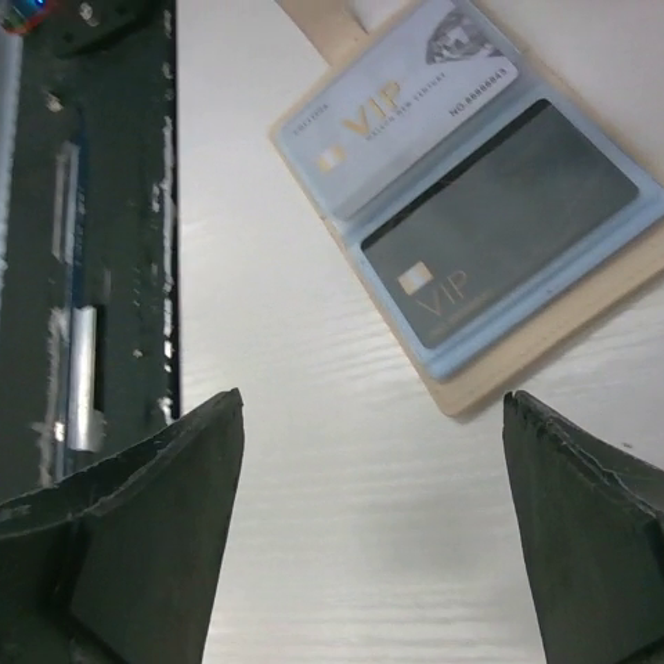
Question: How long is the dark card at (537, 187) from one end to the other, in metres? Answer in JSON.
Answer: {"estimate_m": 0.086}

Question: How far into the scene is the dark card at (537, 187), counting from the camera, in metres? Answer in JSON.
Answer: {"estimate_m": 0.207}

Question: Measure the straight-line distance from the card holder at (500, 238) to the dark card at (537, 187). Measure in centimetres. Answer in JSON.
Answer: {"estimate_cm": 2.2}

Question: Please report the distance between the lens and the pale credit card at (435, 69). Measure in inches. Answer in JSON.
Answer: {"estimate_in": 9.1}

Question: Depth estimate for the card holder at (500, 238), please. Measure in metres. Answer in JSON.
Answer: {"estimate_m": 0.209}

